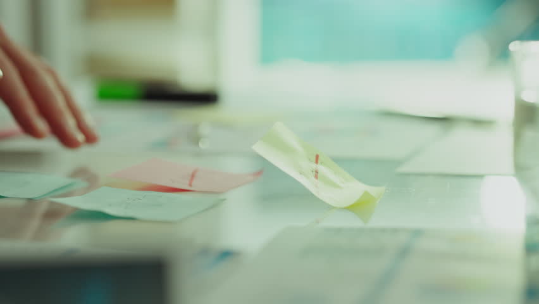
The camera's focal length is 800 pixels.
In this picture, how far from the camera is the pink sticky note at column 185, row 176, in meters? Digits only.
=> 0.495
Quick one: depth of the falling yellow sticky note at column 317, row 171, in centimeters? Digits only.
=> 46.1
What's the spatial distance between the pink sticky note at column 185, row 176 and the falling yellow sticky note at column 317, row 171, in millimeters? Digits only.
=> 87
